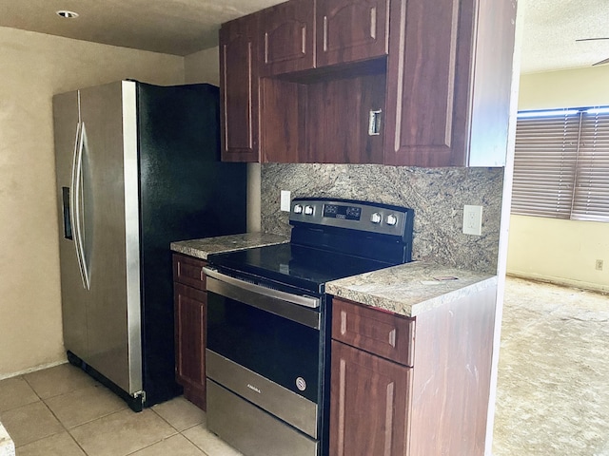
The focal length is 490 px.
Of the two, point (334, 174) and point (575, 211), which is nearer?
point (334, 174)

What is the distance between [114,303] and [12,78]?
1.51 m

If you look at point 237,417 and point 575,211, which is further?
point 575,211

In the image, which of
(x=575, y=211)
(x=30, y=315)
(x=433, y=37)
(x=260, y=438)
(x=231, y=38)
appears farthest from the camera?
(x=575, y=211)

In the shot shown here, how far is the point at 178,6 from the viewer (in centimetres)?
239

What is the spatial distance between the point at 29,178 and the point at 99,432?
1.61 m

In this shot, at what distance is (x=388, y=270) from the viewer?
2.09 metres

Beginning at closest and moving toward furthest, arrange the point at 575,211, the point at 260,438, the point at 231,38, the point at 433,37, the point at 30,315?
1. the point at 433,37
2. the point at 260,438
3. the point at 231,38
4. the point at 30,315
5. the point at 575,211

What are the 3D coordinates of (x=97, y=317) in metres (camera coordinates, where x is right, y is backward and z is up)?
(-1.20, -2.83, -0.52)

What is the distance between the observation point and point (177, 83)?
3.56 metres

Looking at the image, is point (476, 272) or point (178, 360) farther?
point (178, 360)

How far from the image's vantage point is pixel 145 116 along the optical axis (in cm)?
249

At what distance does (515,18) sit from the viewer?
1902mm

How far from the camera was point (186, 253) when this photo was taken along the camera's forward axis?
2570 mm

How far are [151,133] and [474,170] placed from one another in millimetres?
1595

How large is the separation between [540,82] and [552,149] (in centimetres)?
79

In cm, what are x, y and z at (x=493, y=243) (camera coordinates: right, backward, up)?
(79, -205, -7)

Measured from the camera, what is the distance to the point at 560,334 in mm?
4031

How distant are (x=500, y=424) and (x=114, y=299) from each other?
2184 millimetres

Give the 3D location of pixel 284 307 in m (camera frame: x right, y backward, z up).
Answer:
(-0.08, -1.98, -0.32)

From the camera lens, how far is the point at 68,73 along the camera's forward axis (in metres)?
3.12

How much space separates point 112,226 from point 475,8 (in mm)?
1998

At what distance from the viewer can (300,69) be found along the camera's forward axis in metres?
2.29
